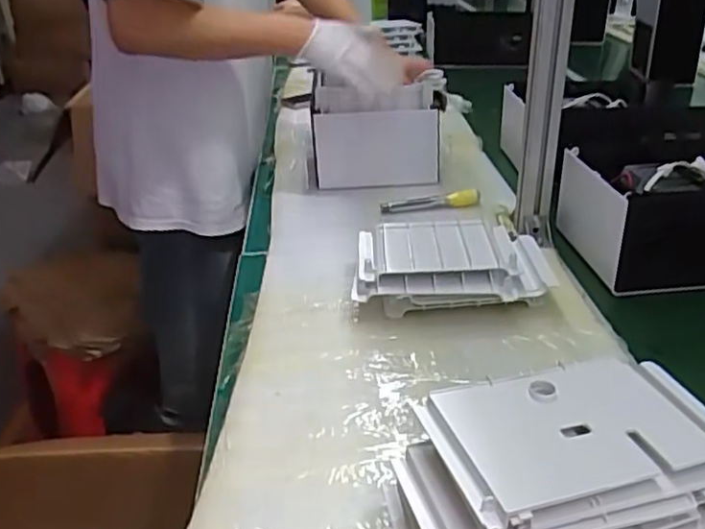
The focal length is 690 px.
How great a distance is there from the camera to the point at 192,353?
1.279 meters

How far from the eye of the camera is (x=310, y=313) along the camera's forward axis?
32.53 inches

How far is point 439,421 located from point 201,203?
0.767 m

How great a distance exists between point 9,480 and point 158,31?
2.340 feet

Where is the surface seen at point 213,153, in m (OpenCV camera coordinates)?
(-0.212, -0.171, 1.084)

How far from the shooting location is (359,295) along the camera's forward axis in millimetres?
788

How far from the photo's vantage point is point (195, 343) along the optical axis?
1.277 meters

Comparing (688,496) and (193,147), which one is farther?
(193,147)

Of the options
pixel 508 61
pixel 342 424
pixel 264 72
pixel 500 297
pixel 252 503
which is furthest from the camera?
pixel 508 61

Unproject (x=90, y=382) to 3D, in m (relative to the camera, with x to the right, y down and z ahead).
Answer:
(-0.503, 0.228, 1.393)

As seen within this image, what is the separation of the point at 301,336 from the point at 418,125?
48.9 cm

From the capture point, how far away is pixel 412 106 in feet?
3.611

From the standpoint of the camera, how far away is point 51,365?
1410mm

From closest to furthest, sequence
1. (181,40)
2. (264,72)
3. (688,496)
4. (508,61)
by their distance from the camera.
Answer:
(688,496) < (181,40) < (264,72) < (508,61)

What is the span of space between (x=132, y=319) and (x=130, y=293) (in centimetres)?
6.7

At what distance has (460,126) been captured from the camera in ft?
4.058

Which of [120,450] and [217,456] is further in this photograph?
[120,450]

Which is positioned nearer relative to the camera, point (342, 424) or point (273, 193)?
point (342, 424)

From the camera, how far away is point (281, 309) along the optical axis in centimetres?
83.6

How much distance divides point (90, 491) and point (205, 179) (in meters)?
0.518

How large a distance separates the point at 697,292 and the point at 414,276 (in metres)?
0.380

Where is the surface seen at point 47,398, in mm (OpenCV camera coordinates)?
(-607, 269, 1453)

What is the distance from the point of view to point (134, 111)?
1067 mm
